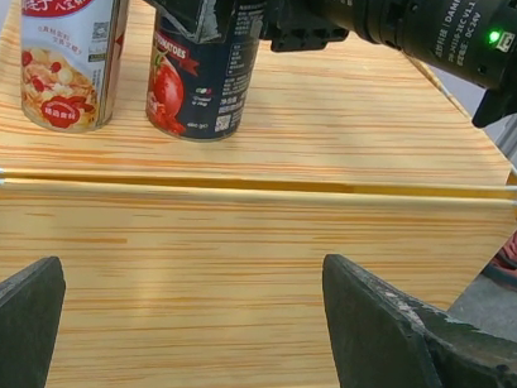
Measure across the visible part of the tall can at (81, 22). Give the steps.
Real size ~ 6.1 cm
Endpoints: (22, 20), (126, 24)
Apparent size = sqrt((126 - 22)**2 + (24 - 20)**2) = 104 px
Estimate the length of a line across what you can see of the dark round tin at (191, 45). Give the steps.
Real size ~ 6.7 cm
Endpoints: (154, 38), (255, 58)
Apparent size = sqrt((255 - 154)**2 + (58 - 38)**2) = 103 px
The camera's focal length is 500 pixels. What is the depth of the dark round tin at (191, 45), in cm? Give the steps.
Distance = focal length * real size / apparent size = 500 * 6.7 / 103 = 32.5 cm
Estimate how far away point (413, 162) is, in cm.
36.7
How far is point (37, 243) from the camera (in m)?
0.325
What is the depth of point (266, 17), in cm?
25.1
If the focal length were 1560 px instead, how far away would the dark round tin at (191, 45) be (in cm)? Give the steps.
Distance = focal length * real size / apparent size = 1560 * 6.7 / 103 = 101.5 cm
